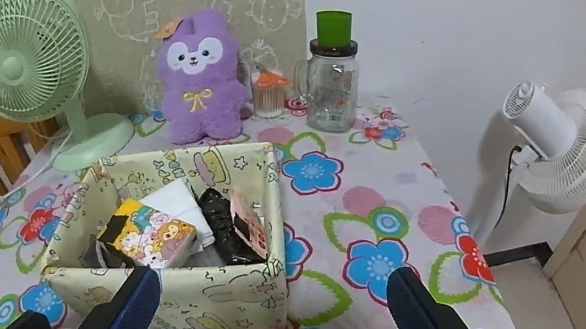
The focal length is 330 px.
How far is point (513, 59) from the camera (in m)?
0.551
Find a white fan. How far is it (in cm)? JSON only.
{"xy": [551, 179], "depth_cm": 47.4}
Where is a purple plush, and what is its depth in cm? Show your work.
Location: (205, 98)
Edges: (163, 86), (237, 69)
Apparent span = √((237 - 163)² + (86 - 69)²) = 76 px
True span ≈ 12.1 cm
Distance from the camera = focal length · true span / apparent span = 330 · 12.1 / 76 = 52.5 cm
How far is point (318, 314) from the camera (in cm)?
27.9
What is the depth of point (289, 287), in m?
0.304
